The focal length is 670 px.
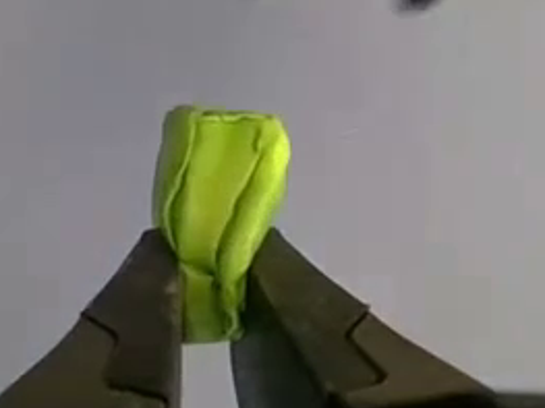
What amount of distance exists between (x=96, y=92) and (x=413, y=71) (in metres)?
0.127

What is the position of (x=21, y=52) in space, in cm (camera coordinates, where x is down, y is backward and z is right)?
(-5.7, -24.0, -9.4)

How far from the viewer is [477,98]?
290mm

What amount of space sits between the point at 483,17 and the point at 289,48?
8.6 cm

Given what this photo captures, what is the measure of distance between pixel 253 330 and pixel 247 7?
0.208 meters

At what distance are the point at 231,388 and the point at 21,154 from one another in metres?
0.110

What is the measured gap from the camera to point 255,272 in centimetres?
9.0

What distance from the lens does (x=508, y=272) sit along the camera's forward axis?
0.907 ft

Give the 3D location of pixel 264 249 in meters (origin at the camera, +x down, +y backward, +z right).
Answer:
(0.006, -0.097, -0.002)

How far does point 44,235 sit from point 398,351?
18.1cm

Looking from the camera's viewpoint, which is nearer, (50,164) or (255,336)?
(255,336)

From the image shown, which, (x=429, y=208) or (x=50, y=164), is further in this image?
(x=429, y=208)

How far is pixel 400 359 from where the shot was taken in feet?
0.230

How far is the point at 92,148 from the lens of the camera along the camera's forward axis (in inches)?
9.45

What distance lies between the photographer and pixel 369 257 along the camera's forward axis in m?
0.262

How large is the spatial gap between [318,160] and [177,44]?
0.229 ft

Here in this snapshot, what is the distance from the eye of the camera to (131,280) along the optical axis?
3.29 inches

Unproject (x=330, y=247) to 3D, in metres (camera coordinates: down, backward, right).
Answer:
(0.015, -0.258, 0.020)

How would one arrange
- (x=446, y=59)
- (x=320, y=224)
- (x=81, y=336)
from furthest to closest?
(x=446, y=59) > (x=320, y=224) > (x=81, y=336)

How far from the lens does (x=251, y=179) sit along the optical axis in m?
0.098

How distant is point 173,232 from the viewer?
94mm

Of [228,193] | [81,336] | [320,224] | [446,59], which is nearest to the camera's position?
[81,336]

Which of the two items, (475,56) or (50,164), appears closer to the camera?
(50,164)
